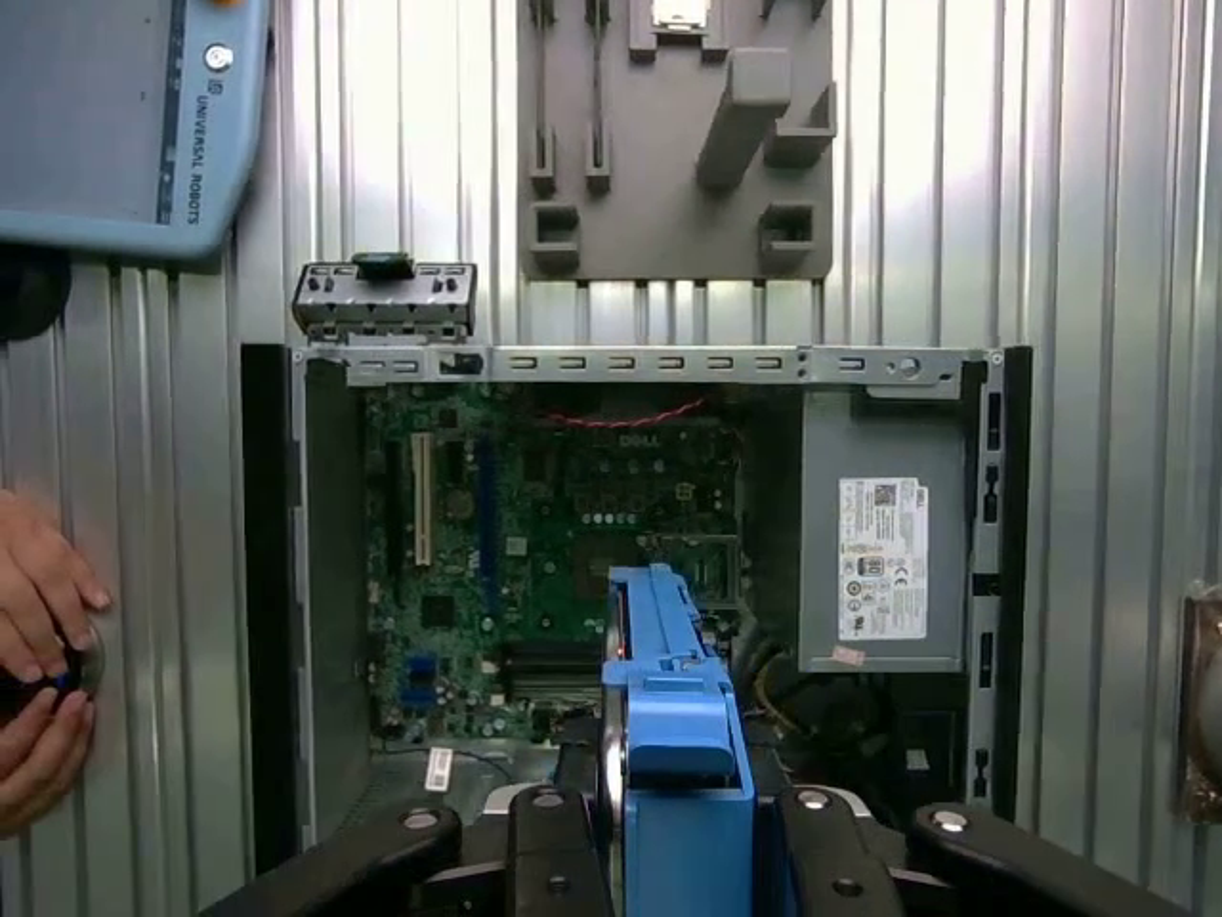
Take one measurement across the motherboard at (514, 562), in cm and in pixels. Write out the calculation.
Physical size ≈ 24.5 cm
Endpoints: (369, 562), (741, 562)
Size in pixels = 741 − 369 = 372 px
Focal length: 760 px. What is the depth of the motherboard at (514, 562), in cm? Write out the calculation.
Distance from the camera = focal length × physical size ÷ size in pixels = 760 × 24.5 ÷ 372 = 50.1 cm
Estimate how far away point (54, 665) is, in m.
0.484
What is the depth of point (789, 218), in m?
0.474
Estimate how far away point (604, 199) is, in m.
0.500
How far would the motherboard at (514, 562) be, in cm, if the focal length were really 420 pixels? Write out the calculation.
Distance from the camera = focal length × physical size ÷ size in pixels = 420 × 24.5 ÷ 372 = 27.7 cm
